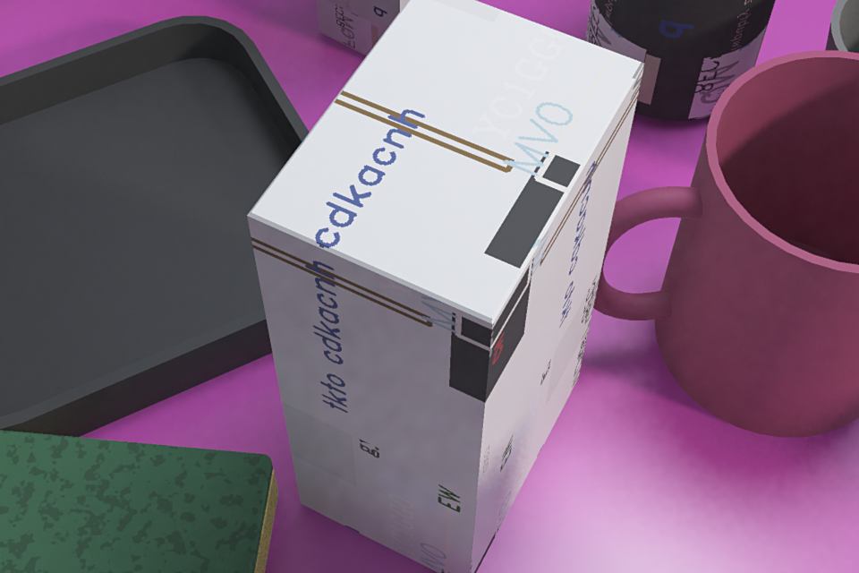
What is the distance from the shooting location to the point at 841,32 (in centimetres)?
47.8

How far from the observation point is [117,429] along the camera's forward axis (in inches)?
17.98

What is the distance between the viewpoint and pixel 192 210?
1.663ft

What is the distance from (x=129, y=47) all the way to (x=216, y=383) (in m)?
0.157

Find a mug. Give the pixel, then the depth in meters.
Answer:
(743, 282), 0.398 meters

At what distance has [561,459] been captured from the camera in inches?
17.77

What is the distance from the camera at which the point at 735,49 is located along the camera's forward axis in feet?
1.645

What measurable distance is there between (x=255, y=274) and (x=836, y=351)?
0.215m

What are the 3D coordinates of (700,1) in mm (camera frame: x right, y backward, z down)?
(100, -475, -106)

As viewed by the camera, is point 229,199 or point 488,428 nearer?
point 488,428

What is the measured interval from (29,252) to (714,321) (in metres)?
0.261

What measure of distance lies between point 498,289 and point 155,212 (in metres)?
0.251

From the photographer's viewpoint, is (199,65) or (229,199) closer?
(229,199)

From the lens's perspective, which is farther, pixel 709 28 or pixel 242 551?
pixel 709 28

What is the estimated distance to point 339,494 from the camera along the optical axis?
41.6cm

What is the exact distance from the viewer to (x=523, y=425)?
390 millimetres

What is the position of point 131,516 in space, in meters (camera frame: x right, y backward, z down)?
(-0.096, -0.410, 0.074)

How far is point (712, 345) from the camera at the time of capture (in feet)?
1.422
